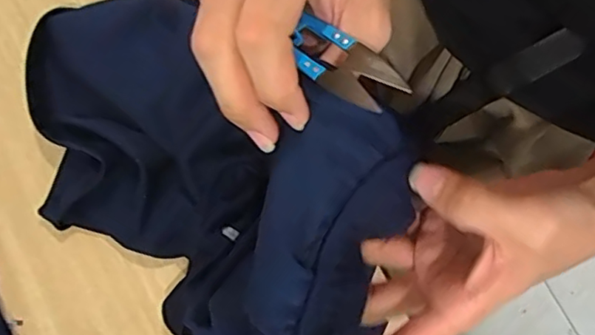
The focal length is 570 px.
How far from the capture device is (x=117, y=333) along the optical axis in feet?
1.557

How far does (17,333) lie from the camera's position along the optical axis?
48.3 centimetres

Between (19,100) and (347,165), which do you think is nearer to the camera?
(347,165)

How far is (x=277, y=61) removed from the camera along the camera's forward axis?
0.766 feet

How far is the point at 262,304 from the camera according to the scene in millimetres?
293

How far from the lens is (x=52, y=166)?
505 mm

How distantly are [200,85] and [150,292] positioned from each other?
6.77 inches

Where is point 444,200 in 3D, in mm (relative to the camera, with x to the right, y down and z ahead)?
(73, 16, 270)

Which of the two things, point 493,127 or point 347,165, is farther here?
point 493,127

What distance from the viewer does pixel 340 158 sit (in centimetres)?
27.6

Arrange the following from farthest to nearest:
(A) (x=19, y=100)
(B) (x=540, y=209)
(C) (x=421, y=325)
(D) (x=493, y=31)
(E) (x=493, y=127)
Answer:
(A) (x=19, y=100)
(E) (x=493, y=127)
(D) (x=493, y=31)
(C) (x=421, y=325)
(B) (x=540, y=209)

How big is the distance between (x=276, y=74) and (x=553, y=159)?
0.909ft

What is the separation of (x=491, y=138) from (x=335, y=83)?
0.242 m

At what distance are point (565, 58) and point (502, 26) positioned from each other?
0.165 ft

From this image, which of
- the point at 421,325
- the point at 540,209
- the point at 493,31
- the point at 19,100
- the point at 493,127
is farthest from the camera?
the point at 19,100

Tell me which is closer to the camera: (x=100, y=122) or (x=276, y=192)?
(x=276, y=192)

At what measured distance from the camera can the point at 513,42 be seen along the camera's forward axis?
39.1cm

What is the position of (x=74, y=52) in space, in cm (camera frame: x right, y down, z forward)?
(-18.1, -9.6, 49.4)

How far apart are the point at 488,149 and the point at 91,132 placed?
0.322 meters

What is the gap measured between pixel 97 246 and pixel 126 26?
0.184 meters

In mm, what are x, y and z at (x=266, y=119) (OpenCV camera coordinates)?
(-13, -22, 262)

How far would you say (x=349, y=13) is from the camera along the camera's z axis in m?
0.271

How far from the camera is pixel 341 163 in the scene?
277 millimetres
